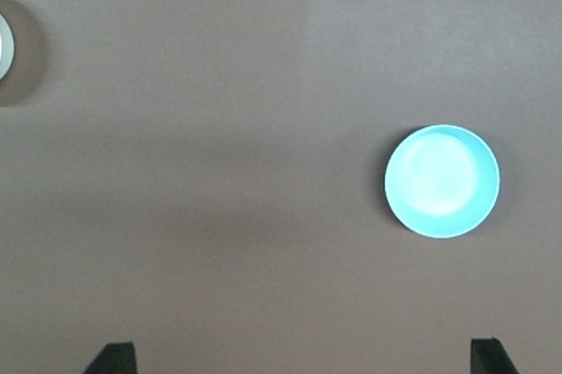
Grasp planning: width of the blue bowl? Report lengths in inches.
4.8 inches
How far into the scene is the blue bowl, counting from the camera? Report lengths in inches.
24.6 inches
